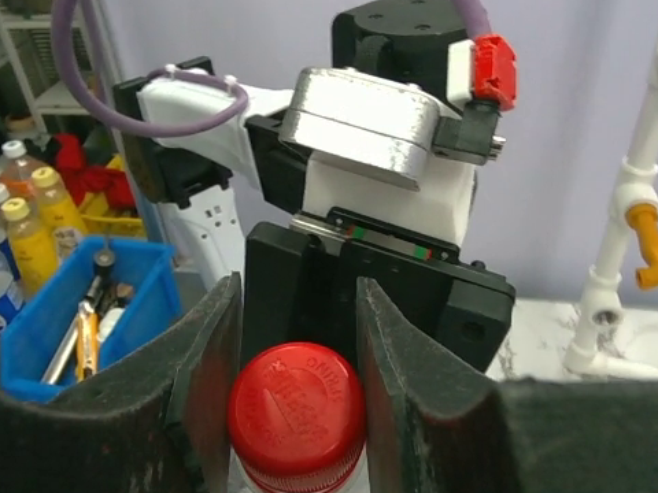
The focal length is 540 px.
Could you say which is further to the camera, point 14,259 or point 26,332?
point 14,259

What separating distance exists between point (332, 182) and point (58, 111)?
8.229 ft

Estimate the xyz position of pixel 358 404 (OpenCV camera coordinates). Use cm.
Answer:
(0.6, 3.2, 11.1)

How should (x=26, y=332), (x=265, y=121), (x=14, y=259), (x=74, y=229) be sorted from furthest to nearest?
(x=74, y=229) > (x=14, y=259) > (x=26, y=332) > (x=265, y=121)

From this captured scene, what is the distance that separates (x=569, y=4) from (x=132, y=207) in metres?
1.945

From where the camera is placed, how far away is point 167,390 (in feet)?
0.256

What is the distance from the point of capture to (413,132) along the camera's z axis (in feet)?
0.473

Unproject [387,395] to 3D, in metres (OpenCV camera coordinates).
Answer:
(0.008, 0.021, 0.076)

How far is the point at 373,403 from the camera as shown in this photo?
0.311ft

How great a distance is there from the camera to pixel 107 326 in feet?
2.477

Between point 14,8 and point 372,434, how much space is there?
8.451 ft

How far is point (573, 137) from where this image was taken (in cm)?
69.1

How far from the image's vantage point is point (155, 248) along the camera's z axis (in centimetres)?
79.6

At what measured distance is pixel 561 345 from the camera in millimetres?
770

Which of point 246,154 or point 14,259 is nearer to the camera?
point 246,154

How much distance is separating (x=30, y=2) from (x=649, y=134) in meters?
2.317

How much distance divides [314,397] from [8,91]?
3.033 meters

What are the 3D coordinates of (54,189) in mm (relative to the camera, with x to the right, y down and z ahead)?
(-406, -84, 784)

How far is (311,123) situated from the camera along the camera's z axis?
15.1 centimetres

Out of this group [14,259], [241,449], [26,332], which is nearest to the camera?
[241,449]

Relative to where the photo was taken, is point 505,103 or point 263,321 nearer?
point 505,103

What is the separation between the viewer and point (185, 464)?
3.26 inches

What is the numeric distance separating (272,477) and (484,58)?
0.391 feet
